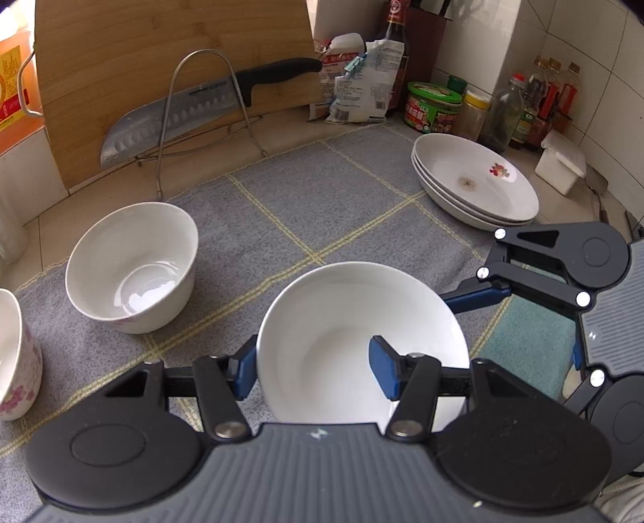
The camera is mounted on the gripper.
- Work out how far the surface at 405,150 is from the camera's viewpoint. Roughly is fine.
- Around 41 cm
- Guess how far the surface at 553,373 is from the lens. Roughly is fine.
- Around 20 cm
- Does the surface at 345,408 or the surface at 181,203 sit farther from the camera?
- The surface at 181,203
- Depth estimate for the surface at 307,34, please. Roughly is fine.
- Around 32 cm
- Is the surface at 521,321 less than 60 cm from the camera? Answer yes or no.
- Yes
- In this picture, how far from the camera is the surface at 334,242? Roughly is fine.
- Around 28 cm
